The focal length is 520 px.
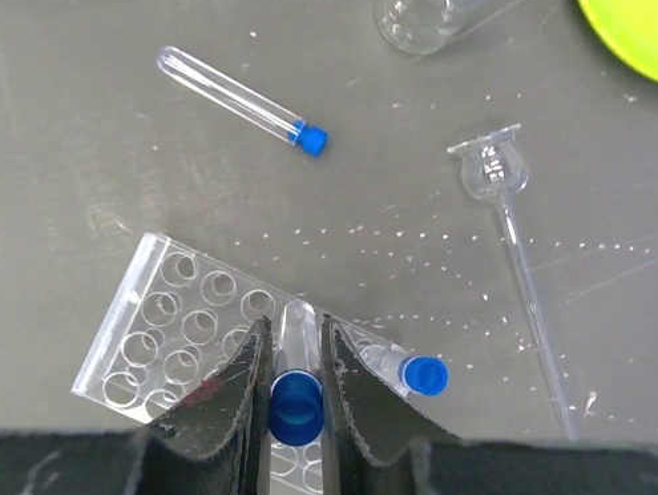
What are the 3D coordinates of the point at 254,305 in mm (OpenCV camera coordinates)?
(-36, 28, 249)

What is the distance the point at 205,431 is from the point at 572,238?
25.0 cm

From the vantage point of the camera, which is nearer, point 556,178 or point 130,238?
point 130,238

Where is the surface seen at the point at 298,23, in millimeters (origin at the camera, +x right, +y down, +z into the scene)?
(-15, -110, 258)

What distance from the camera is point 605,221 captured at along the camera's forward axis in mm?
277

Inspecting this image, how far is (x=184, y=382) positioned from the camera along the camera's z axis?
0.222m

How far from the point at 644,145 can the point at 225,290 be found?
23.0 centimetres

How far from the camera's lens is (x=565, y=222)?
0.274m

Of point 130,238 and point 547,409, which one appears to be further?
point 547,409

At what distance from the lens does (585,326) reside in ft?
0.905

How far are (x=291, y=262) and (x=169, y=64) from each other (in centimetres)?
11.2

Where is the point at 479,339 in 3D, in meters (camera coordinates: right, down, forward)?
(0.077, 0.048, 0.269)

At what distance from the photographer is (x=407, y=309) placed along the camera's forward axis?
0.265m

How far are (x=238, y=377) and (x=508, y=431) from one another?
217 mm

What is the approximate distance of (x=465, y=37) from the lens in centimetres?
26.7

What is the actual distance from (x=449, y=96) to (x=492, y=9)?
0.163 feet

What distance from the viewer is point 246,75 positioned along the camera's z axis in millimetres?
255

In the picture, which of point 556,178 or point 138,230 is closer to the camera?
point 138,230

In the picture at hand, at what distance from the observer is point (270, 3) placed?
256mm

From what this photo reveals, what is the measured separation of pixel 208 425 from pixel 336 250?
0.187 m

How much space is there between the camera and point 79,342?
0.807 ft
